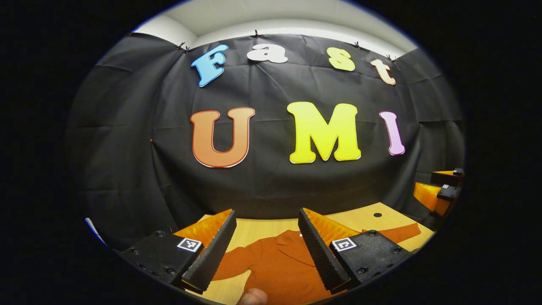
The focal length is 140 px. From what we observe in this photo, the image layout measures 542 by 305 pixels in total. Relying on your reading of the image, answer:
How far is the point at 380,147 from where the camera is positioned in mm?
538

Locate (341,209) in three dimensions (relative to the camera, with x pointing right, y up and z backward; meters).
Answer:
(0.374, -0.320, -0.589)

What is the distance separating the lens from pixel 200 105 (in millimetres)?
556

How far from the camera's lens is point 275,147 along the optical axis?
0.555m

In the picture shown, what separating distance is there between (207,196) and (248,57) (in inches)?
33.76

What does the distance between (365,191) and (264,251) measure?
581 millimetres

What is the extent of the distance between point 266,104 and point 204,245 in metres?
0.602

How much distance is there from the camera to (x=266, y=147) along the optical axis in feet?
1.823

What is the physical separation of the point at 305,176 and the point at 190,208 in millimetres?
620

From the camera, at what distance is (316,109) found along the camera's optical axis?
0.553 metres

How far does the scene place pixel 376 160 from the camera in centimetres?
53.4

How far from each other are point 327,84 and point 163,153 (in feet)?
3.045

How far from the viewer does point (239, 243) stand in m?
0.417

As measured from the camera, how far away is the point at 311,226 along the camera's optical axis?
0.319 feet

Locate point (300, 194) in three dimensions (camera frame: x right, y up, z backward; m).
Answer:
(0.135, -0.192, -0.557)

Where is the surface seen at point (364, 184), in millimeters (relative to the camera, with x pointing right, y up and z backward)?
(480, -167, -549)

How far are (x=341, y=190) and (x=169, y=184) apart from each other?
863mm

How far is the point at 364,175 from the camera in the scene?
0.538m
